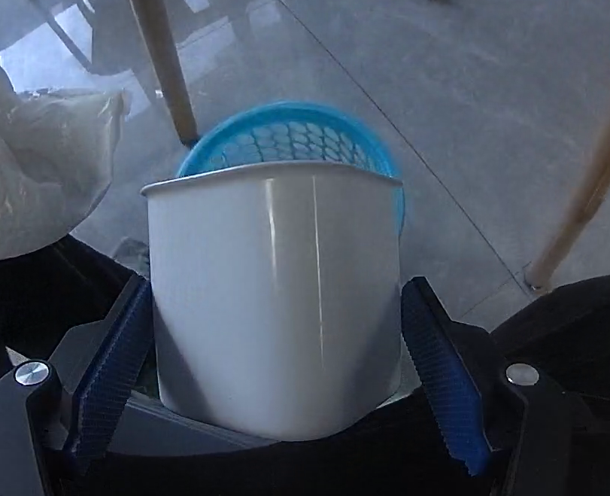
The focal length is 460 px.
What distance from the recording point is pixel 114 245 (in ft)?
2.613

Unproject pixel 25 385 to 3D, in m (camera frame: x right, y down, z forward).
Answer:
(-0.049, 0.027, 0.069)

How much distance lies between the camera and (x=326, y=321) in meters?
0.093

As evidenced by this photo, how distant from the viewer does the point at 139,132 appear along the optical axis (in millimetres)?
871

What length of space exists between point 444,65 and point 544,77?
220 mm

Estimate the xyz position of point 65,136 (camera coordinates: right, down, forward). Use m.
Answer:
(-0.112, -0.049, 0.191)

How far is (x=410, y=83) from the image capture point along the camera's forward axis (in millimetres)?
842

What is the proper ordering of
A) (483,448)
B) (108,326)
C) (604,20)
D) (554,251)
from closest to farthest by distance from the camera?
(483,448) < (108,326) < (554,251) < (604,20)

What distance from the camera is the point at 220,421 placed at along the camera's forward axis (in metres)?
0.094

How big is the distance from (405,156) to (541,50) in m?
0.417

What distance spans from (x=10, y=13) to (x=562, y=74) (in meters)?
1.519

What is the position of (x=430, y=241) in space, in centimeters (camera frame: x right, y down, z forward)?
(20.6, -0.7, 74.3)

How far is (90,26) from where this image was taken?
999mm

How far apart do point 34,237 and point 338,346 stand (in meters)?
0.142

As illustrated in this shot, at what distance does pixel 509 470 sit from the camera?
0.059 metres

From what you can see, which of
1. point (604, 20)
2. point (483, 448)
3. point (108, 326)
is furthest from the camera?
point (604, 20)

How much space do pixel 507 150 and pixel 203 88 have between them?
60.9 centimetres

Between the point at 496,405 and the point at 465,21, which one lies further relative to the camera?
the point at 465,21

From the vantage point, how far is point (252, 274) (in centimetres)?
9.2

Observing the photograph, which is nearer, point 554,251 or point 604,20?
point 554,251

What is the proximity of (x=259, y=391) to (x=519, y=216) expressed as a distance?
2.466 ft

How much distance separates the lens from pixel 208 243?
96 mm

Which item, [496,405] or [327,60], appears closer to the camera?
[496,405]
